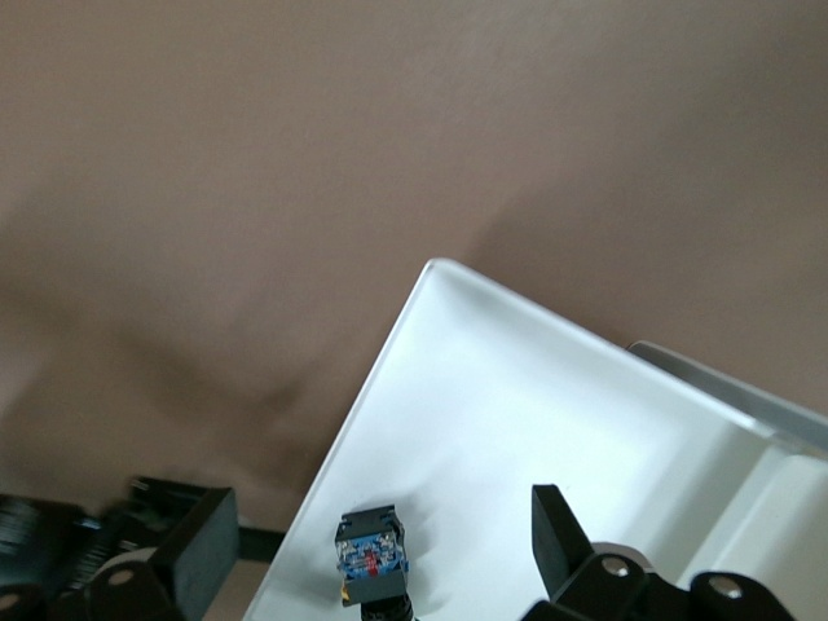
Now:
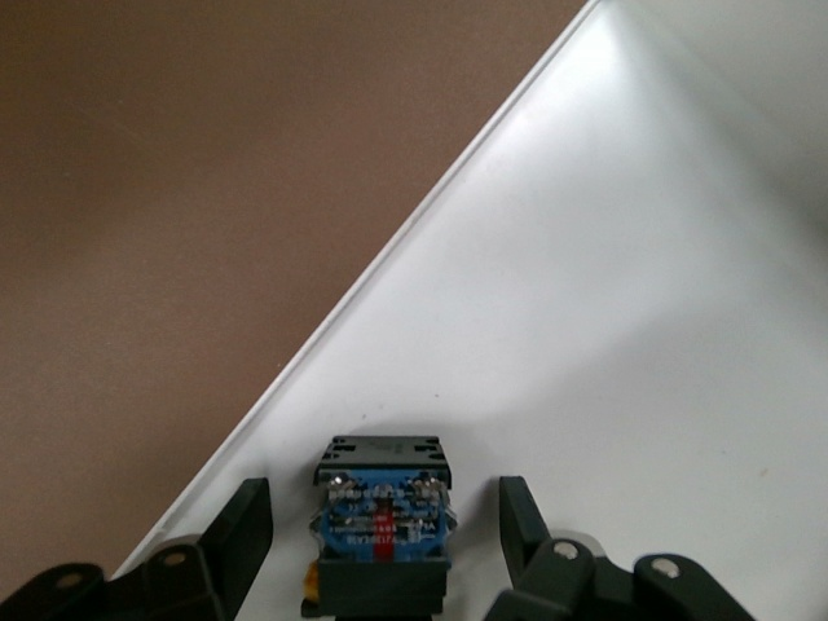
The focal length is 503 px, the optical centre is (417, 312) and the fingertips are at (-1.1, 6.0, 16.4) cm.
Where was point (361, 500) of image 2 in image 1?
[357, 552]
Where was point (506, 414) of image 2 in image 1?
[426, 489]
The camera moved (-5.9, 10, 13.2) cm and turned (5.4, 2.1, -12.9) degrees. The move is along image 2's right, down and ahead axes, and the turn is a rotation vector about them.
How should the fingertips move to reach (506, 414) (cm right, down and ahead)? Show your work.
Match in image 1: (426, 489)
Lens distortion: small
Without the rotation = (426, 489) rotated by (-5.4, -2.1, 12.9) degrees = (361, 539)
Parallax in x = 361 - 506 = -145 px
Pixels from centre = 361 - 417 = -56 px
Depth = (focal length * move right - pixels from centre * move ahead) / parallax = (503 * (-5.9) - (-56) * 13.2) / (-145) = (-2967.7 - (-739.2)) / (-145) = -2228.5 / (-145) = 15.4 cm
Right of the camera = (x - centre x) * depth / focal length = (506 - 417) * 15.4 / 503 = 2.7 cm
Down from the camera = (y - centre y) * depth / focal length = (414 - 312) * 15.4 / 503 = 3.1 cm
Offset = (right, down, depth) - fingertips = (2.7, 3.1, 15.4) - (-1.1, 6.0, 16.4) = (3.8, -2.9, -1.0) cm
If I closed now, would that point be between the fingertips? no
